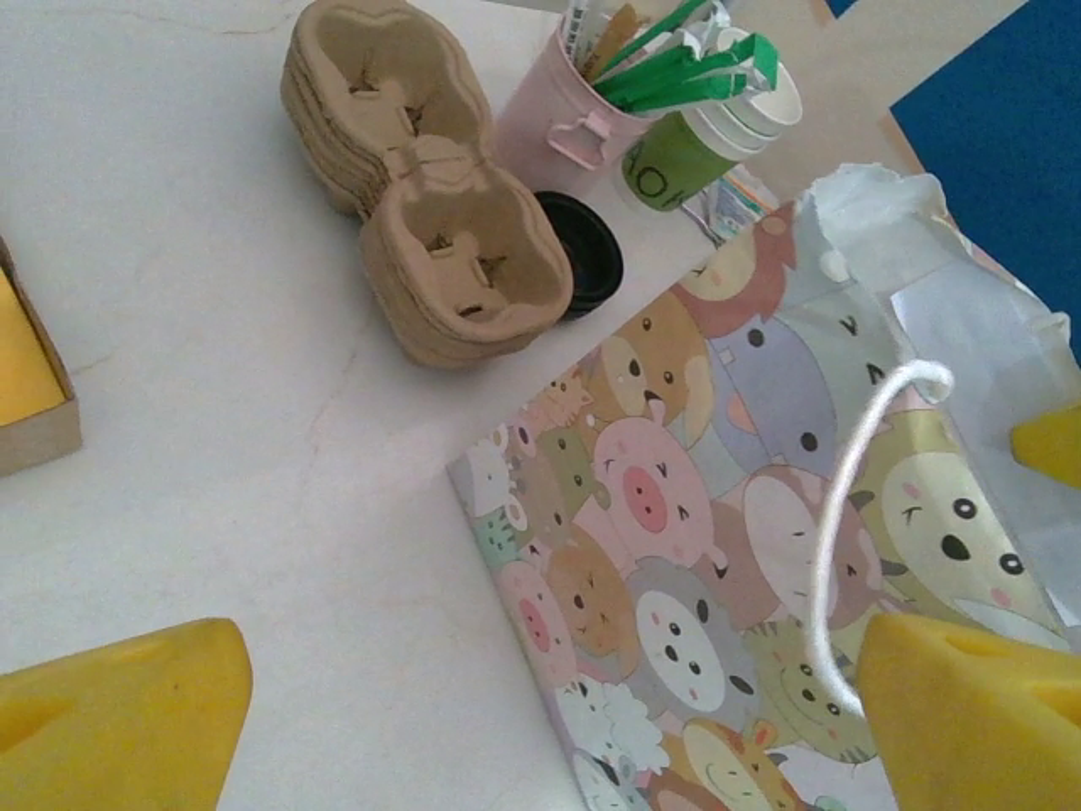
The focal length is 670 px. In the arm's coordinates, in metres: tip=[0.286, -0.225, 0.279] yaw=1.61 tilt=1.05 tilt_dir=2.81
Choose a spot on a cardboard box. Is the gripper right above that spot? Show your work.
Cardboard box: at (51, 435)
Going straight down, the gripper lands at: (237, 724)
Error right in the picture ≈ -0.098 m
Error up in the picture ≈ 0.103 m
Picture right, in the arm's axes = (cos(yaw), sin(yaw)) = (cos(1.61), sin(1.61)) = (-0.039, 0.999)
Picture up, in the arm's axes = (-sin(yaw), cos(yaw)) = (-0.999, -0.039)
Move = error right * picture right + error up * picture up = -0.098 * (-0.039, 0.999) + 0.103 * (-0.999, -0.039) = (-0.099, -0.102) m
New position = tip + move = (0.286, -0.225) + (-0.099, -0.102) = (0.187, -0.327) m
Distance to move = sqrt((-0.099)^2 + (-0.102)^2) = 0.142 m
Lined up (within 0.02 m)? 0.142 >= 0.02, so no
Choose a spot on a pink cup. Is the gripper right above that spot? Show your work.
Pink cup: at (561, 134)
Going straight down, the gripper lands at: (237, 724)
Error right in the picture ≈ 0.118 m
Error up in the picture ≈ 0.357 m
Picture right, in the arm's axes = (cos(yaw), sin(yaw)) = (cos(1.61), sin(1.61)) = (-0.039, 0.999)
Picture up, in the arm's axes = (-sin(yaw), cos(yaw)) = (-0.999, -0.039)
Move = error right * picture right + error up * picture up = 0.118 * (-0.039, 0.999) + 0.357 * (-0.999, -0.039) = (-0.361, 0.104) m
New position = tip + move = (0.286, -0.225) + (-0.361, 0.104) = (-0.075, -0.121) m
Distance to move = sqrt((-0.361)^2 + 0.104^2) = 0.376 m
Lined up (within 0.02 m)? 0.376 >= 0.02, so no
